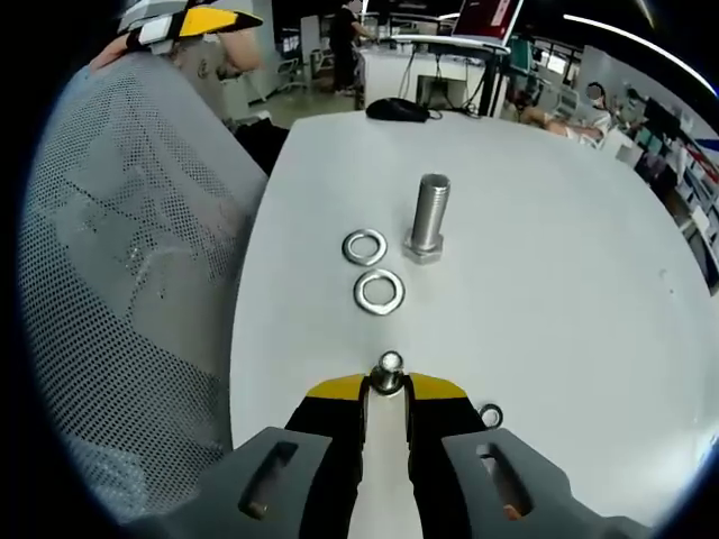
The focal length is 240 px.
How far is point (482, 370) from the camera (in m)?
0.135
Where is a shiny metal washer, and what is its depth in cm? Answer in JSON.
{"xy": [363, 261], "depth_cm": 18.0}
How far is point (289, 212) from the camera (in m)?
0.216
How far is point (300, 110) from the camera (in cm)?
249.6
